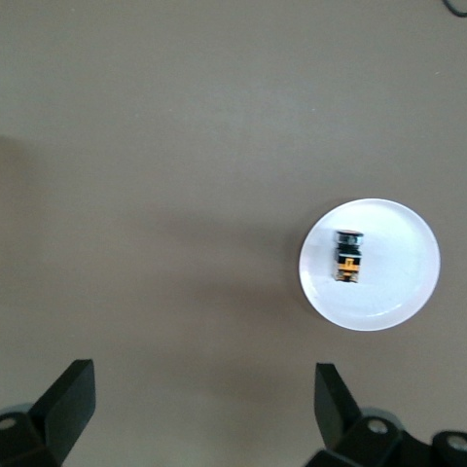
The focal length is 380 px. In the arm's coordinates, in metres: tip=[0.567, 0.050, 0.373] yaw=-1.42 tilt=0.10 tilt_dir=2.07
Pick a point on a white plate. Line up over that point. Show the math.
White plate: pixel (400, 263)
Going straight down, the gripper lands at: (246, 238)
Error right in the image: about 0.210 m
Error up in the image: about -0.034 m
Image right, in the arm's axes = (cos(yaw), sin(yaw)) = (cos(-1.42), sin(-1.42)) = (0.150, -0.989)
Image up, in the arm's axes = (-sin(yaw), cos(yaw)) = (0.989, 0.150)
Move = error right * image right + error up * image up = 0.210 * (0.150, -0.989) + (-0.034) * (0.989, 0.150) = (-0.002, -0.213) m
New position = tip + move = (0.567, 0.050) + (-0.002, -0.213) = (0.565, -0.163) m
Length of the move = sqrt((-0.002)^2 + (-0.213)^2) = 0.213 m
Lined up to begin with (within 0.02 m)? 0.213 >= 0.02, so no
